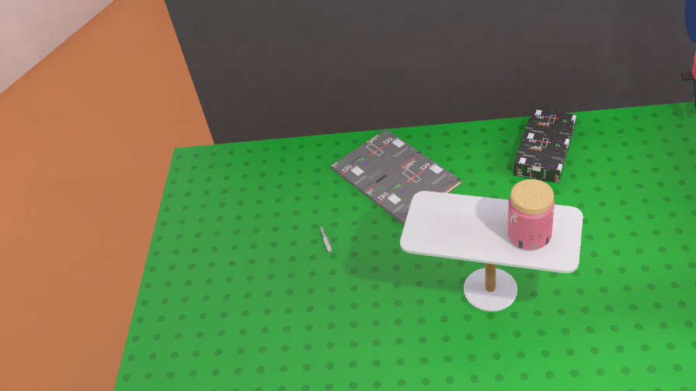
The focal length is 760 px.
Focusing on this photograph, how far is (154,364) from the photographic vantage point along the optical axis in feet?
4.362

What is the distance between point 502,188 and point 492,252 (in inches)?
13.68

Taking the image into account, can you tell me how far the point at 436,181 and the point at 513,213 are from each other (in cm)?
40.4

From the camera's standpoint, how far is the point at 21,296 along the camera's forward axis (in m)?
2.569

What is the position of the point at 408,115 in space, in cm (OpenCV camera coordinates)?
(16.3, -21.2, 202.1)

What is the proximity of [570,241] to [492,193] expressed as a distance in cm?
33.4

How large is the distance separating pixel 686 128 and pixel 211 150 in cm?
101.3

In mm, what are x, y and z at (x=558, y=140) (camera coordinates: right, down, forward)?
(424, -112, 1531)

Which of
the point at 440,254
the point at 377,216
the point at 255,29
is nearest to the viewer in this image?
the point at 440,254

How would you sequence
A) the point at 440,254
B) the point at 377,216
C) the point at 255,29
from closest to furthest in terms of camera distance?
1. the point at 440,254
2. the point at 377,216
3. the point at 255,29

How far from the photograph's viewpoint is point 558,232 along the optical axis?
1199 millimetres

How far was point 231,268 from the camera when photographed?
1458 mm

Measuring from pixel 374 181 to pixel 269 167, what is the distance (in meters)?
0.241

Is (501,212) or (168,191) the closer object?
(501,212)

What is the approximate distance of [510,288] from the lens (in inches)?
52.47

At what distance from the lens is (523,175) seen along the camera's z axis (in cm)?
151.8

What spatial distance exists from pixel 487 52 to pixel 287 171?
0.613 m

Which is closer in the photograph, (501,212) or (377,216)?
(501,212)

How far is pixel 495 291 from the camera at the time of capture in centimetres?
133.2

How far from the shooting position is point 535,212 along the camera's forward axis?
1.117 meters

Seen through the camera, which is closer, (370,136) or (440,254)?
(440,254)

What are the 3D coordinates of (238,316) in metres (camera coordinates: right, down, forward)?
(-0.198, 0.221, 1.376)

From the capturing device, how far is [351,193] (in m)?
1.554
